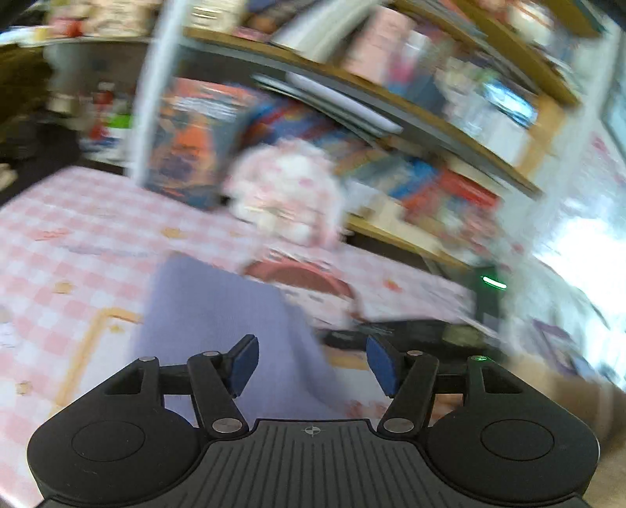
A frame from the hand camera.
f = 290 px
[request] What's the camera's distance to the point at (175, 493)? Answer in a sentence.
[reply] The scene depth at the point at (175, 493) is 3.7 cm.
[request] Checking: how far is the point at (350, 266) from my camera right now? Answer in a sentence.
[reply] Measured from the camera, the point at (350, 266) is 54.8 cm away.
[request] What's the distance to the point at (245, 175) from the camera position? Answer in a sentence.
[reply] The distance from the camera to the point at (245, 175) is 50.1 cm.
[request] Is the point at (337, 95) less than 30 cm out from the lens? Write 1 for yes and 0 for no.
[reply] 0
